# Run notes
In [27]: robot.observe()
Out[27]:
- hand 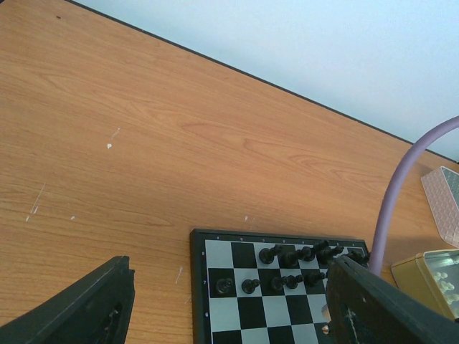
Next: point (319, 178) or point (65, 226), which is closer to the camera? point (65, 226)
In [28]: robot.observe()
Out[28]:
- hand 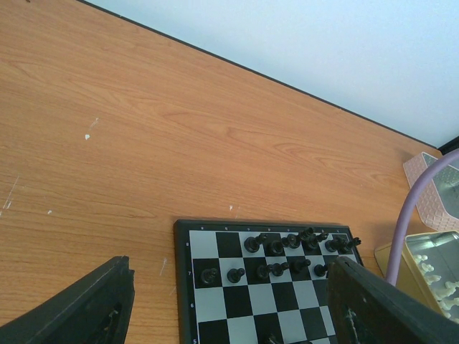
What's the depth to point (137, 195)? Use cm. 33.7
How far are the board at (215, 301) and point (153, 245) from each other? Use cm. 9.0
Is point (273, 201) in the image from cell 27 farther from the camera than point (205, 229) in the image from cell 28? yes
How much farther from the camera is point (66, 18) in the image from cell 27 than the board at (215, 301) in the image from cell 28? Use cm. 17.2
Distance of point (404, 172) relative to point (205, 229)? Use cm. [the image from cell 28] 55.2
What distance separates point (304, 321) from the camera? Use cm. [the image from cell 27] 32.1
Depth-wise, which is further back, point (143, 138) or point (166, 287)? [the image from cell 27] point (143, 138)
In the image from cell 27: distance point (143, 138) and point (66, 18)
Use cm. 26.9
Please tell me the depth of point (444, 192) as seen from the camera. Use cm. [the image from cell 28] 69.3
